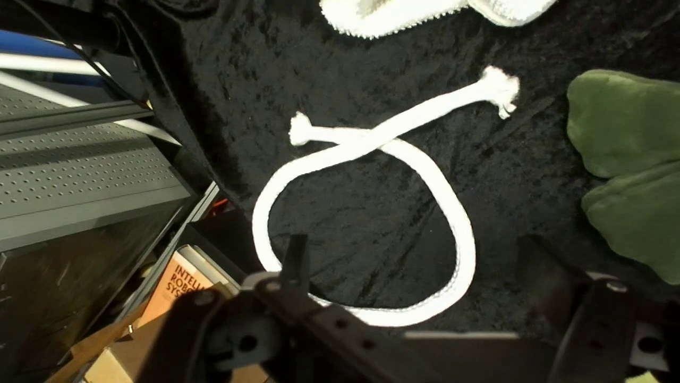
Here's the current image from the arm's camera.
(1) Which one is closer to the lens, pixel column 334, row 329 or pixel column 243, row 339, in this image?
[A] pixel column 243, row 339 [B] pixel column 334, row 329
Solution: B
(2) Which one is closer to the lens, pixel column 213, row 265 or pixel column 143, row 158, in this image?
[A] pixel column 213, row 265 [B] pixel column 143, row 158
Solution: A
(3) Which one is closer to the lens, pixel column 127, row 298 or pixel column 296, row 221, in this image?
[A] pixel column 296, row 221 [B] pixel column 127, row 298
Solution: A
